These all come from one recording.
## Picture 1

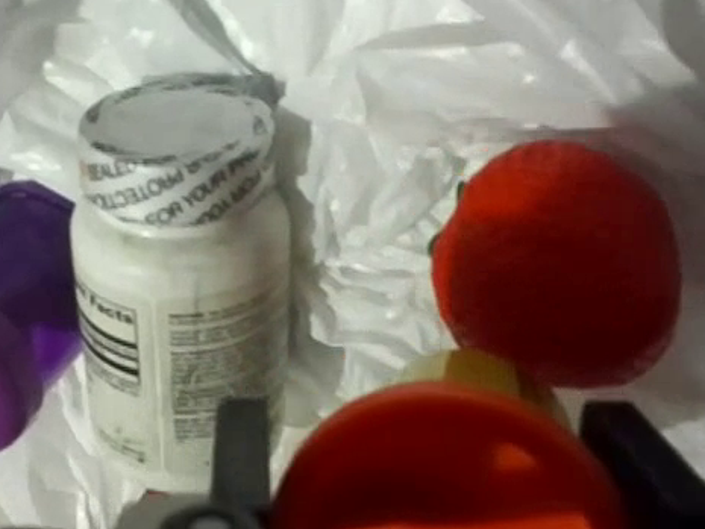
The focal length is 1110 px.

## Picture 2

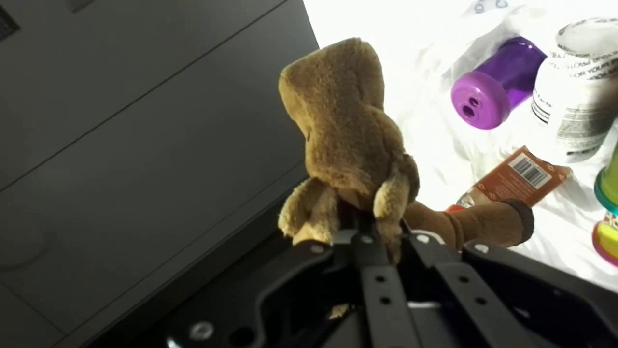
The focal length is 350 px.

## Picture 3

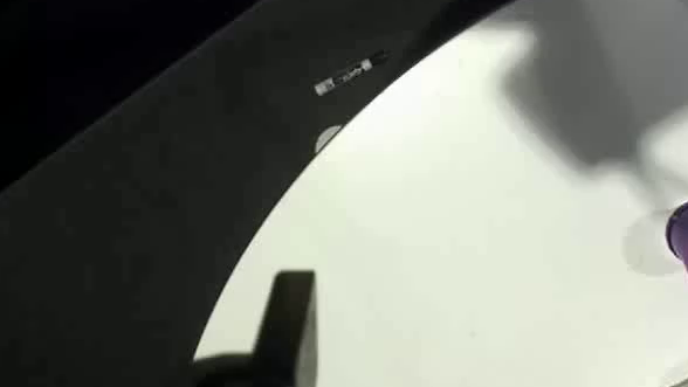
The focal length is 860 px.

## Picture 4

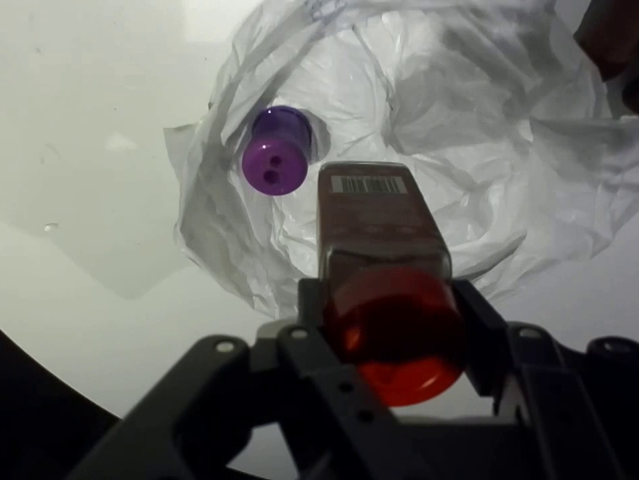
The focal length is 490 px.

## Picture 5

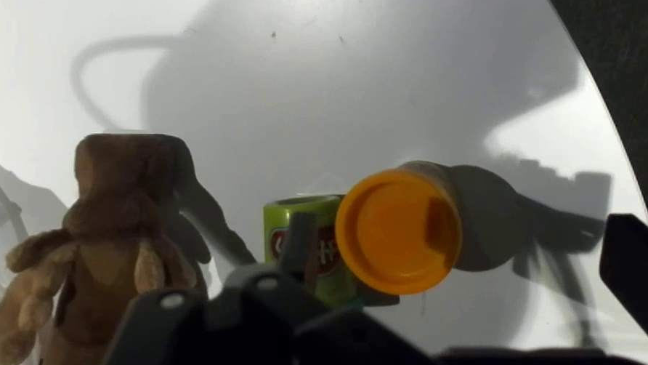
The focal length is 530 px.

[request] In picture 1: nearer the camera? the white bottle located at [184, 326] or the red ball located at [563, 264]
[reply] The red ball.
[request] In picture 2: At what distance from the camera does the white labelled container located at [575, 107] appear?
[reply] 0.204 m.
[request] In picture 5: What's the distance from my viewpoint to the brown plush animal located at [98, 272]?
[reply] 0.269 m.
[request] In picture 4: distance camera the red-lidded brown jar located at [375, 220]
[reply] 0.175 m.
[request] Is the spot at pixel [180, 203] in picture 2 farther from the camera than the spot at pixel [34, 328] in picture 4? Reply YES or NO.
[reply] YES.
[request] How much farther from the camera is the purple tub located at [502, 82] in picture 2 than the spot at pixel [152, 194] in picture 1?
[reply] 0.033 m.
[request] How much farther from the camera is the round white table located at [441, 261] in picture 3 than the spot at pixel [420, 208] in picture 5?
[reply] 0.385 m.
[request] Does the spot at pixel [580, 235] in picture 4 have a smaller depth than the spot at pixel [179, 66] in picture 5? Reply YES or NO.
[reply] NO.
